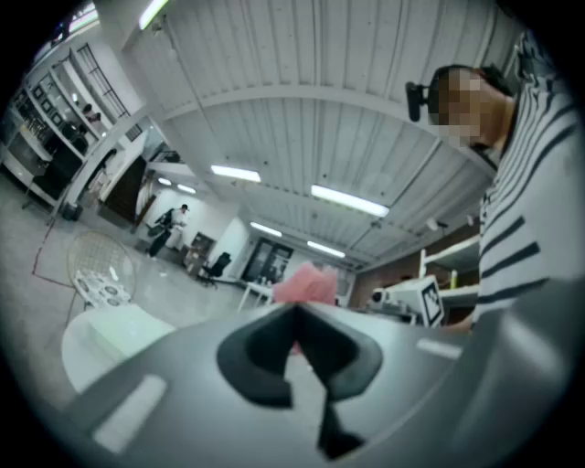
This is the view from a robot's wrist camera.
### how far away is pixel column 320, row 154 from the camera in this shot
1.87 m.

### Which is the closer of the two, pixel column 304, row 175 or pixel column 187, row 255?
Pixel column 304, row 175.

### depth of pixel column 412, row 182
1.48 m.

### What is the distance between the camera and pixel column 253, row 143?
2.09 m.

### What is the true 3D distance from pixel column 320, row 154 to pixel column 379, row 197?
1.20 m.

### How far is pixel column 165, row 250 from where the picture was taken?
3.27 m.

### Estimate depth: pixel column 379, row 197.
2.05 m.

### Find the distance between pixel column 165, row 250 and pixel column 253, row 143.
3.99 m.

